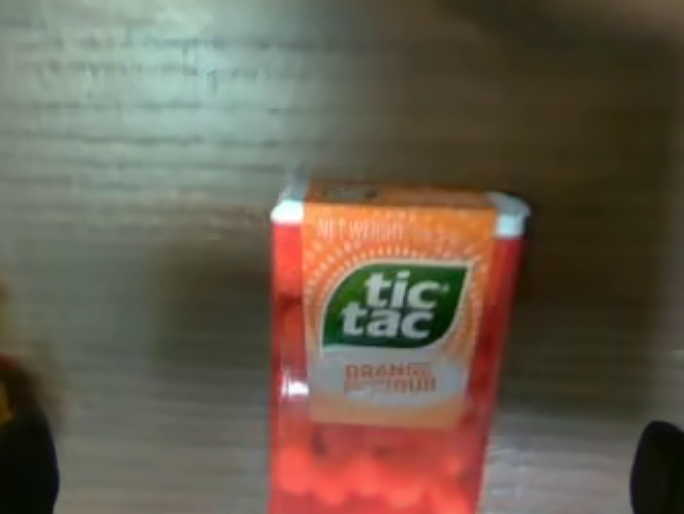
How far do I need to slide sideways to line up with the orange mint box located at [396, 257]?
Right: 9 millimeters.
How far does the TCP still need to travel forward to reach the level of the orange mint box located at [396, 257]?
21 millimeters.
